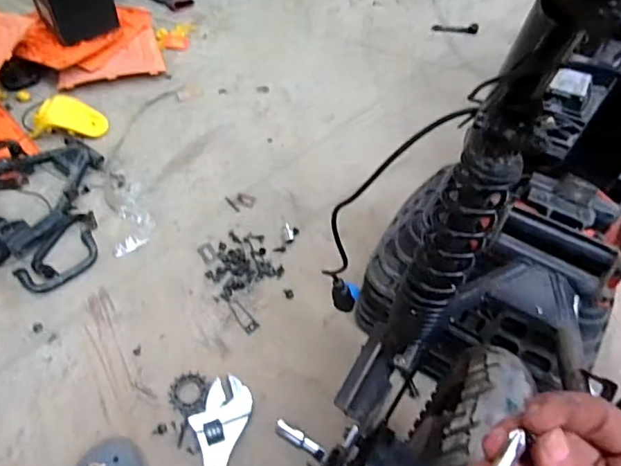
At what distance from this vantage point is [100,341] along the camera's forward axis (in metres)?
0.80

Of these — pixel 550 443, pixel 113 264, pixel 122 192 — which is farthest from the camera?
pixel 122 192

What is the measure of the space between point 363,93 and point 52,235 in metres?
0.80

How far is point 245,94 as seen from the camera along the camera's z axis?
3.855 feet

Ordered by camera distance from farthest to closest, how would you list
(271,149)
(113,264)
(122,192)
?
(271,149), (122,192), (113,264)

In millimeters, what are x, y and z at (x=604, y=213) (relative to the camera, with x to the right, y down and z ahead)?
(330, -24, 592)

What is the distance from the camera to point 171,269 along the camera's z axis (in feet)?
2.89

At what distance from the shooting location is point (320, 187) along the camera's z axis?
1029 millimetres

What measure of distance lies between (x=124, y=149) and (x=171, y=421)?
59.5 cm

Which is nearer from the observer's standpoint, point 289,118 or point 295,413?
point 295,413

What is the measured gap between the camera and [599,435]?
0.24 meters

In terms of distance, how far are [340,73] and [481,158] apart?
98.5cm

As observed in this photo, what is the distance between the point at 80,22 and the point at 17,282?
2.246 ft

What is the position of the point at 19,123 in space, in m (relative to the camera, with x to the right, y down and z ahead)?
(-0.675, -0.254, 1.051)

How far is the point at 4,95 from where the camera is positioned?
1.09 metres

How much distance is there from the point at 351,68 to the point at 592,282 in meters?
0.89

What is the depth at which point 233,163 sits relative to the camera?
1048 mm

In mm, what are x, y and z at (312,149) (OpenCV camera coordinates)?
(1, -190, 1092)

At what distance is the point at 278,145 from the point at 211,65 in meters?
0.33

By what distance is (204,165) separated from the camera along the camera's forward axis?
40.71 inches

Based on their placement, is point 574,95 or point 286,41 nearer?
point 574,95

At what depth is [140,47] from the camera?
1220 mm

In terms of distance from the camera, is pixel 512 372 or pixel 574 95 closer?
pixel 512 372
